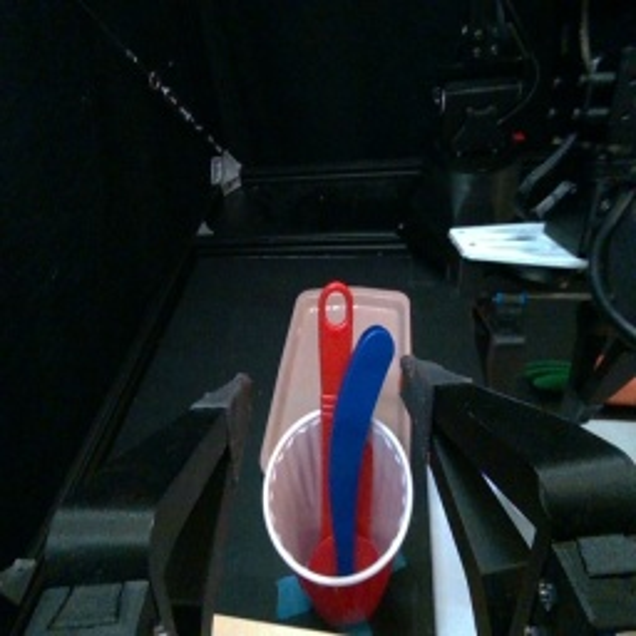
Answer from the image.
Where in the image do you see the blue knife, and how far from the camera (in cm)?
x=361, y=436, 28.4cm

